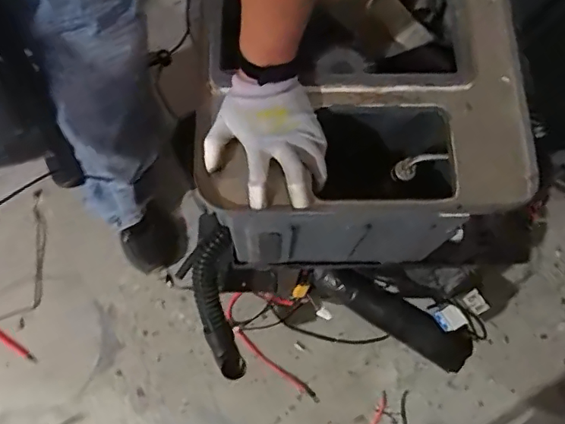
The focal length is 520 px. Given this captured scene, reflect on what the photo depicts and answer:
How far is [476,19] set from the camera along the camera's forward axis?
0.64m

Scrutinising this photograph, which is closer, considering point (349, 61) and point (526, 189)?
point (526, 189)

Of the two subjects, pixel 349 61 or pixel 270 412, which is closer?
pixel 349 61

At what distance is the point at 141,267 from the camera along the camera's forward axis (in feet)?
3.67

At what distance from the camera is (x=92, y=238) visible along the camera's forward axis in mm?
1150

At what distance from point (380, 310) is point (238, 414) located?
37.5cm

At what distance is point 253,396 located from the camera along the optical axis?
106.4 cm

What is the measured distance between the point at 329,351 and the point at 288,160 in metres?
0.67

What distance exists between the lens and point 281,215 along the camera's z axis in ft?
1.76

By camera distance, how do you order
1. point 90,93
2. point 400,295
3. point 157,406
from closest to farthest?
point 90,93, point 400,295, point 157,406

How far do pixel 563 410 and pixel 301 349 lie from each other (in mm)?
537

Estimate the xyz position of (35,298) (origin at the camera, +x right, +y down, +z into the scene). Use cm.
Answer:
(-53.1, 18.5, 110.9)

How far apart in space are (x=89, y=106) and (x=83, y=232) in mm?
593

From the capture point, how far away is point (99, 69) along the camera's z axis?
596mm

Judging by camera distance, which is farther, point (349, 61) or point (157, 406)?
point (157, 406)

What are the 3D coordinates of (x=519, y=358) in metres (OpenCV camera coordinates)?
(0.488, 0.302, 1.086)

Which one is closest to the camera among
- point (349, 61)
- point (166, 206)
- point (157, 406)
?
point (349, 61)

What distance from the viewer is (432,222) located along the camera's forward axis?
57.5 centimetres

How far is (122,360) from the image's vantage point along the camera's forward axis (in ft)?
3.53

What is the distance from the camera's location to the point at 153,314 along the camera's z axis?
3.617 feet

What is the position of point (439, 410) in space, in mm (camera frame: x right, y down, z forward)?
(318, 403, 1065)

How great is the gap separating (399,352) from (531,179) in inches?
25.01

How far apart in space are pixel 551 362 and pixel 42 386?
1045 millimetres
